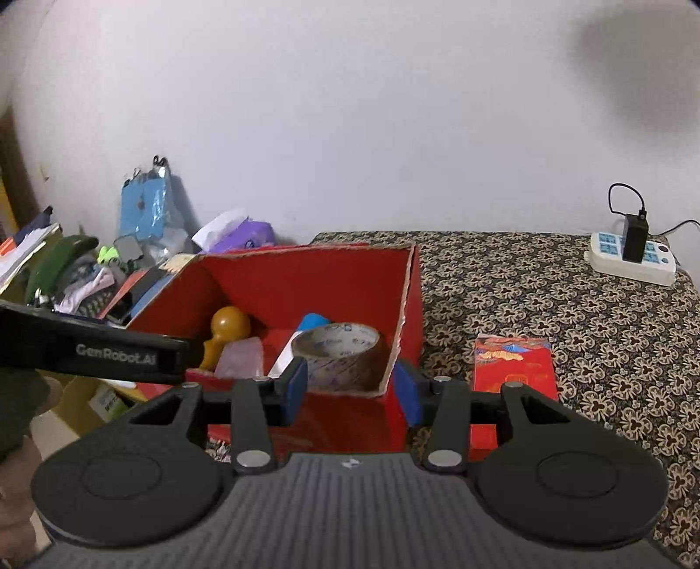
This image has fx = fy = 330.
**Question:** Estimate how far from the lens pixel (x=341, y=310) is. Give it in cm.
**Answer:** around 40.2 centimeters

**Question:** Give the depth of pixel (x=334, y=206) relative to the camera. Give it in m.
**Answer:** around 0.686 meters

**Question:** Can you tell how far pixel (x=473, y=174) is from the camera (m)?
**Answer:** around 0.552 meters

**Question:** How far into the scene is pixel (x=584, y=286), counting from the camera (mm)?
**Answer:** around 404 millimeters

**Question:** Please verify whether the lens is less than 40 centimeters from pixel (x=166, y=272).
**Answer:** no

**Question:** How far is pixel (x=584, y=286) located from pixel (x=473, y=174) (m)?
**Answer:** around 0.285 meters

